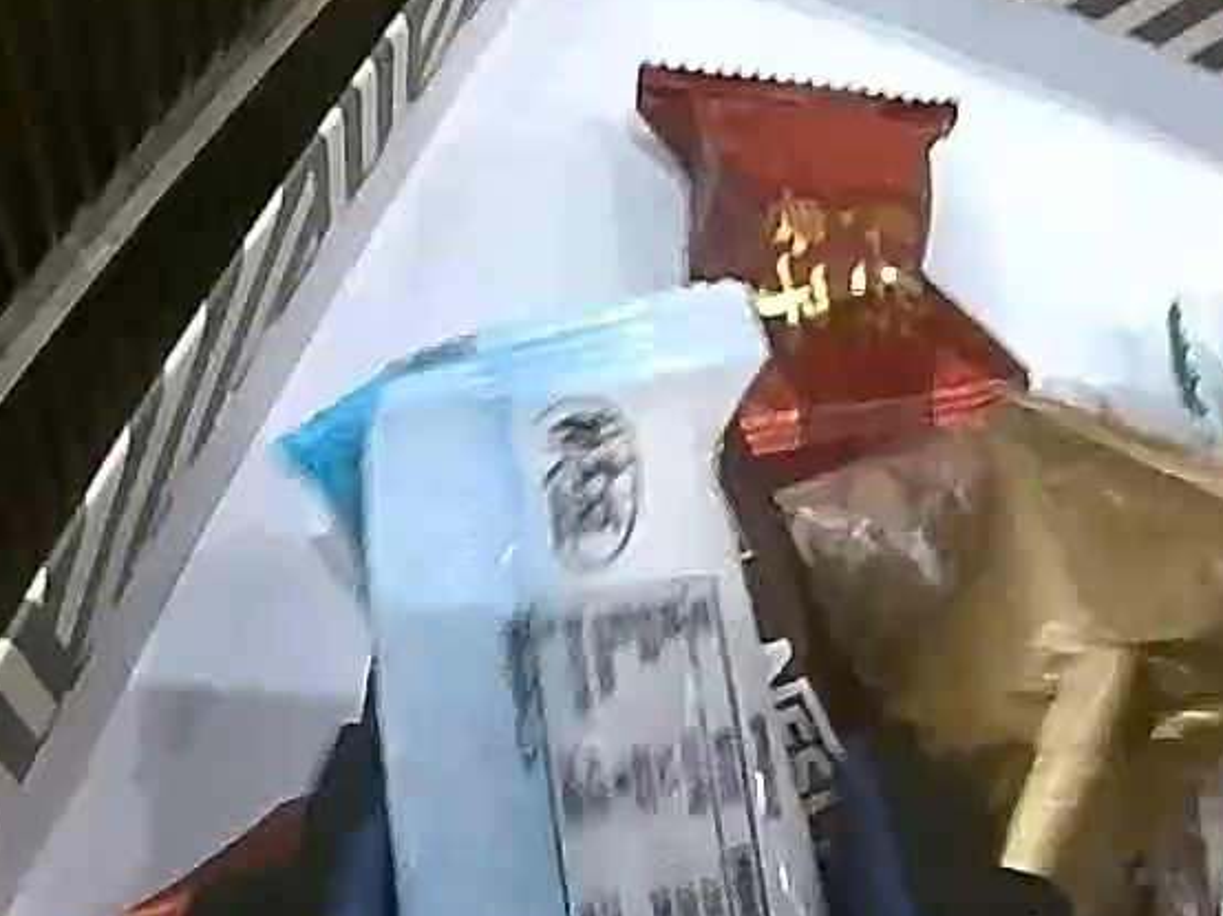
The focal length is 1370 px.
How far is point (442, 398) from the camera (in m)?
0.12
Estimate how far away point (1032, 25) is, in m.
0.24
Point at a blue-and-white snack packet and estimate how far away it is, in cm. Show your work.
Pixel: (608, 888)
Endpoints: (390, 811), (784, 746)
Size in pixels = √((784 − 390)² + (811 − 746)²) = 399 px
Actual size ≈ 3.3 cm
Distance = focal length × actual size ÷ size in pixels = 1370 × 3.3 ÷ 399 = 11.3 cm
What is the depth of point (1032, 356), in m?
0.21
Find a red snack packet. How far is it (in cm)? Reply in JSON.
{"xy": [804, 179], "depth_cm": 19.2}
